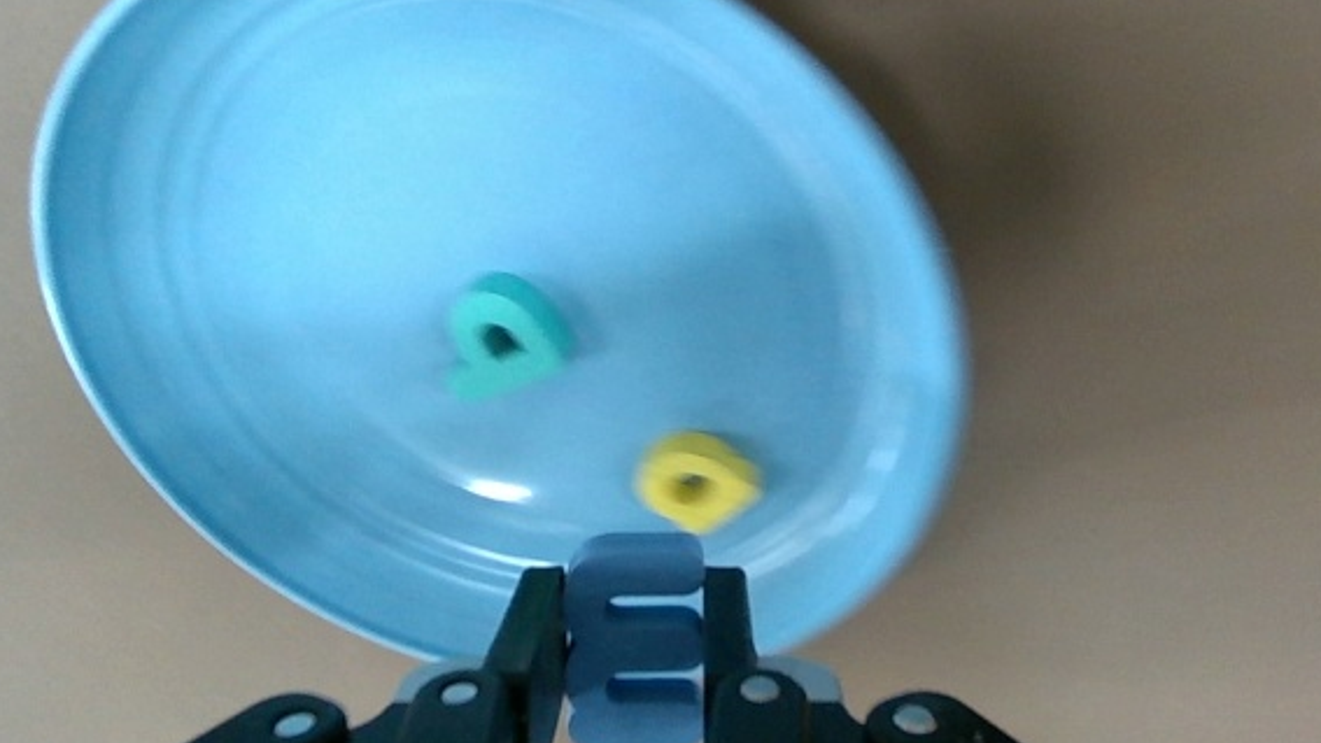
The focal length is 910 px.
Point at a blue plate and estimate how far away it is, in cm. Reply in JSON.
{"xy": [285, 173], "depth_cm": 19.3}
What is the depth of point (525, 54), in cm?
17.0
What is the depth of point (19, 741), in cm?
34.4
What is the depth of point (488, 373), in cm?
20.7
